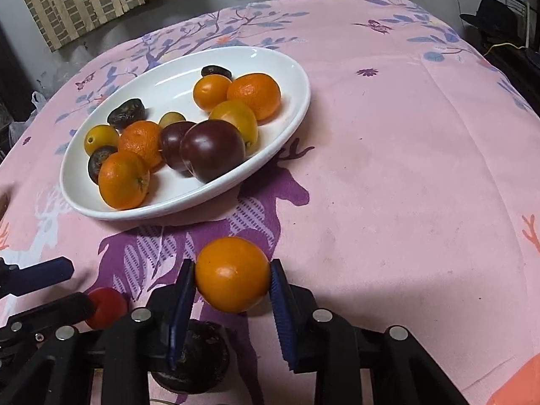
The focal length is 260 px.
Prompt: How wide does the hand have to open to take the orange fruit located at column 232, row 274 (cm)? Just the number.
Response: 3.2

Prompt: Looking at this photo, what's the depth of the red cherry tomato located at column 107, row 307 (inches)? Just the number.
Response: 5.2

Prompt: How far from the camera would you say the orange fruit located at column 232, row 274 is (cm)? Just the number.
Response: 10.2

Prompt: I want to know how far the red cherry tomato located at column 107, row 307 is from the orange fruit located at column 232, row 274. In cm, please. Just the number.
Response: 8.8

